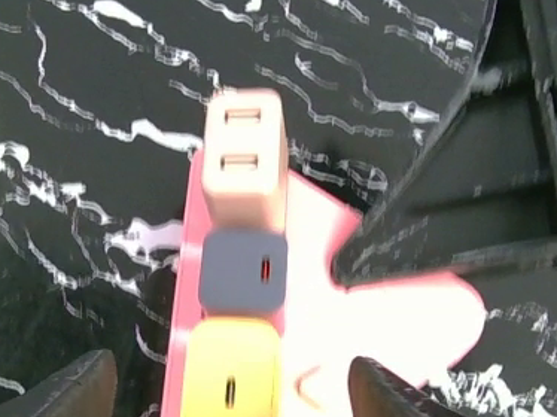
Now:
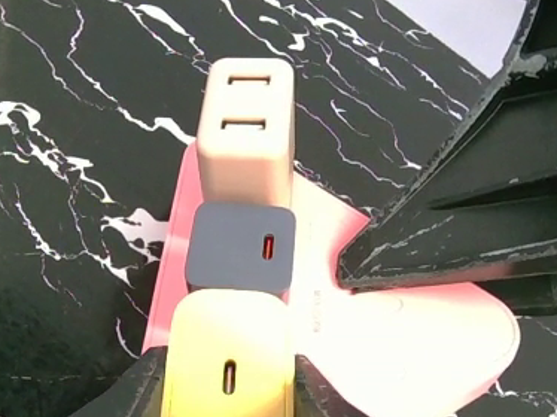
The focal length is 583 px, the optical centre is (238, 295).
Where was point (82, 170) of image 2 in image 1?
[77, 197]
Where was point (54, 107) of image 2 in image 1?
[39, 139]
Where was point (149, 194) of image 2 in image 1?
[141, 202]
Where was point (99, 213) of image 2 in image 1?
[100, 235]
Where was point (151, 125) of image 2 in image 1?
[129, 133]
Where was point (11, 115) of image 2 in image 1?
[3, 159]
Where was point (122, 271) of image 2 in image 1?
[132, 285]
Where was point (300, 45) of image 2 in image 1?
[256, 3]
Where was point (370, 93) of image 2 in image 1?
[332, 35]
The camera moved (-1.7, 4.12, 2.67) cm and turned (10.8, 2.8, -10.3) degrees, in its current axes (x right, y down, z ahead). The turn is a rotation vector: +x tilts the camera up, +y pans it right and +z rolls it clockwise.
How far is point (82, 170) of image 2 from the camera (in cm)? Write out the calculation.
In image 1: (77, 197)
Lens distortion: small
Corrected for the turn = (77, 197) rotated by (-10.8, -2.8, 10.3) degrees = (60, 277)
Shift in y = 277 - 170 = 107 px
Pixels from centre = 277 - 295 = -18 px
Depth = (focal length × move down - pixels from centre × move ahead) / shift = (583 × 4.12 - (-18) × 2.67) / 107 = (2401.96 - (-48.06)) / 107 = 2450.02 / 107 = 22.9 cm
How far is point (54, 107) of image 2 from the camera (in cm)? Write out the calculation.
In image 1: (39, 139)
Lens distortion: small
Corrected for the turn = (39, 139) rotated by (-10.8, -2.8, 10.3) degrees = (36, 216)
Shift in y = 216 - 107 = 109 px
Pixels from centre = 216 - 295 = -79 px
Depth = (focal length × move down - pixels from centre × move ahead) / shift = (583 × 4.12 - (-79) × 2.67) / 109 = (2401.96 - (-210.93)) / 109 = 2612.89 / 109 = 24.0 cm
